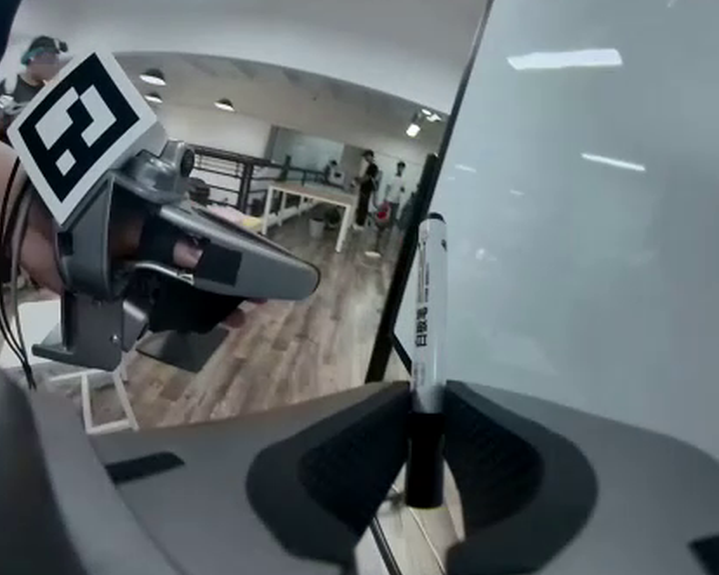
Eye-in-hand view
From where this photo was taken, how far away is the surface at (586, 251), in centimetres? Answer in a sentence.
Relative to the camera, the surface at (586, 251) sits at a depth of 14.9 cm.
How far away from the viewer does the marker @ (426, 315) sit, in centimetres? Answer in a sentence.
From the lens, the marker @ (426, 315) is about 12.1 cm away.
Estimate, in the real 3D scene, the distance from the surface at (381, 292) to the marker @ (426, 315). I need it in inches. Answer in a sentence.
In the real scene, the surface at (381, 292) and the marker @ (426, 315) are separated by 106.6 in, point to point.
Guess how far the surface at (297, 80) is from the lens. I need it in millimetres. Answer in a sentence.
The camera is separated from the surface at (297, 80) by 3794 mm.
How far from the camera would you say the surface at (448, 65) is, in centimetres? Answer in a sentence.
The camera is separated from the surface at (448, 65) by 231.6 cm.
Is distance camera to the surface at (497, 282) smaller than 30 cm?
Yes
